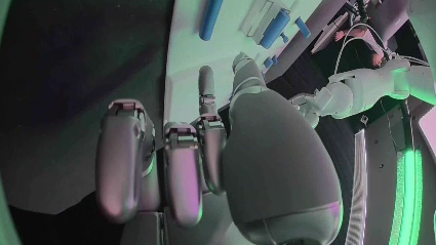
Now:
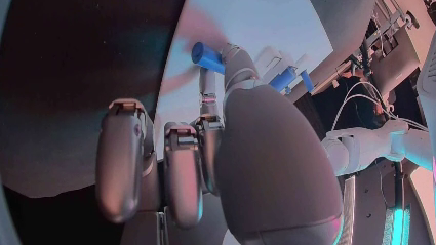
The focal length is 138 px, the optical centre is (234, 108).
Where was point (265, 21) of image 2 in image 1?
out of view
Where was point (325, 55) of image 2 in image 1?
[318, 2]
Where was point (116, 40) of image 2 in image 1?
[127, 4]
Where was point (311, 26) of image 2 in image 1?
out of view
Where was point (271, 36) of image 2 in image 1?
out of view
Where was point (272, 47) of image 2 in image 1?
out of view
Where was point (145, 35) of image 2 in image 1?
out of view
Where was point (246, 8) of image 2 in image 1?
out of view
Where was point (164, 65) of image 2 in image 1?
[170, 22]
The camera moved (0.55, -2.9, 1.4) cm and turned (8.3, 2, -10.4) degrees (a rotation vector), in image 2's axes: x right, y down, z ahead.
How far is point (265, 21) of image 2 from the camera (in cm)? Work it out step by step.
Same point in image 1: out of view, so can't triangulate
Estimated depth ≈ 11.6 cm
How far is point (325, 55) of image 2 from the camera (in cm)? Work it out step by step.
Same point in image 1: (318, 2)
Lens distortion: too large to triangulate
Estimated depth ≈ 30.0 cm
